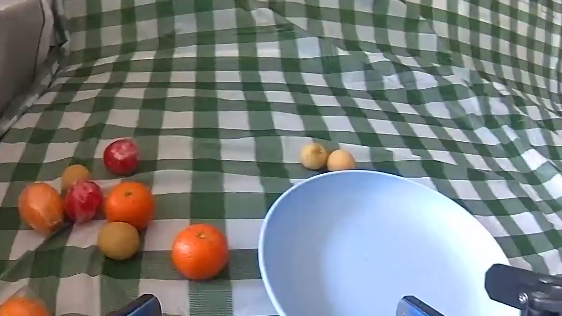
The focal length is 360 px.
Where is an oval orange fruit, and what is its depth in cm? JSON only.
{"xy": [199, 248], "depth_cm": 22.5}
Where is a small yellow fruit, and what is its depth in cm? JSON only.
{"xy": [119, 239], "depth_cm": 22.7}
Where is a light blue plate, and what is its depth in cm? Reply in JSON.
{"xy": [348, 243], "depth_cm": 27.8}
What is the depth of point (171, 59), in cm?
47.4
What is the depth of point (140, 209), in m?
0.247
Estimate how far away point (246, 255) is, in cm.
25.9
